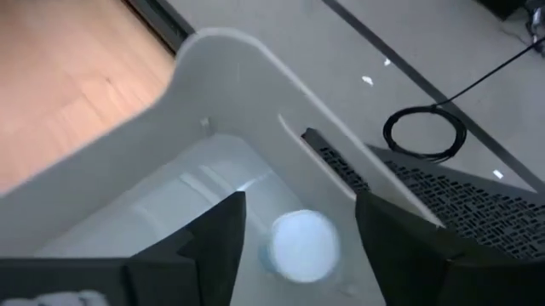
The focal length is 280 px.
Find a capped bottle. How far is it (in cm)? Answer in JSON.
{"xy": [300, 246], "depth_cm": 10.4}
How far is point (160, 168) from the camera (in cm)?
16.7
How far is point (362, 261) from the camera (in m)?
0.151
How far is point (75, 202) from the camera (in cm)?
13.3
